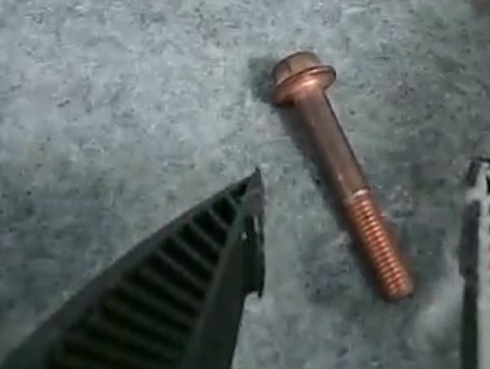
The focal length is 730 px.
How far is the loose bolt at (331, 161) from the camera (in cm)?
21.6
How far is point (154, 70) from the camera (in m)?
0.227
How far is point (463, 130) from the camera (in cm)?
25.5
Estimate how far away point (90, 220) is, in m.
0.190
